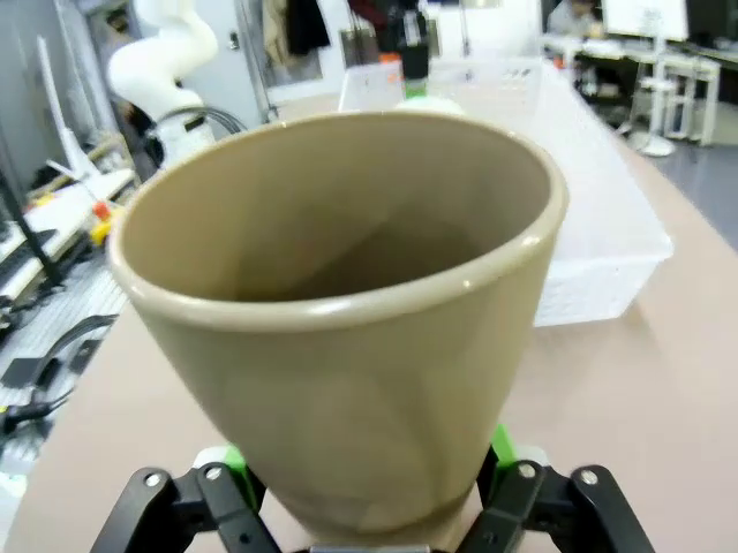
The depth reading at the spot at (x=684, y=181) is two hundred centimetres.
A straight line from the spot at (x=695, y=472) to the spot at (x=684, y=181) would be two hundred sixty-six centimetres long.
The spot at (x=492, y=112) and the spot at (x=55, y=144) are one hundred eleven centimetres apart.
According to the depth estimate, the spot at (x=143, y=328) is thirty-four centimetres from the camera.
